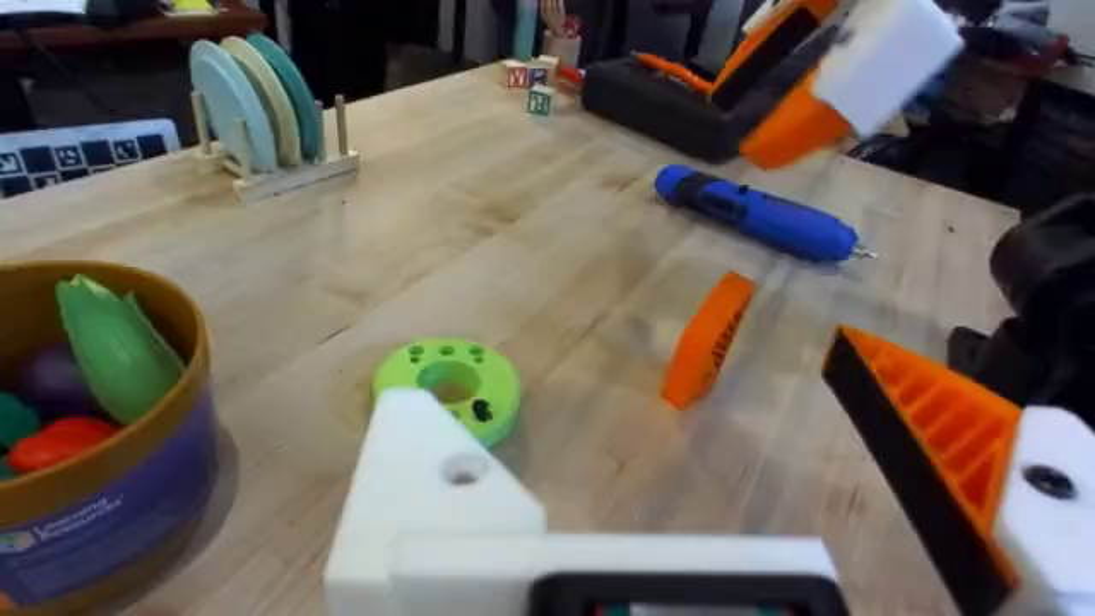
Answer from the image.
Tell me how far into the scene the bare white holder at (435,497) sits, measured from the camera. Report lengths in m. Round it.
0.10 m.
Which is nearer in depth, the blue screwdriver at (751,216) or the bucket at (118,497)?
The bucket.
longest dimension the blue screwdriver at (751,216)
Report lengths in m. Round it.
0.21 m.
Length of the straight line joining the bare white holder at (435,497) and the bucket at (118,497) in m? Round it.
0.19 m.
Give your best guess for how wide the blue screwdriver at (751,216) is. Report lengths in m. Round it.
0.05 m.
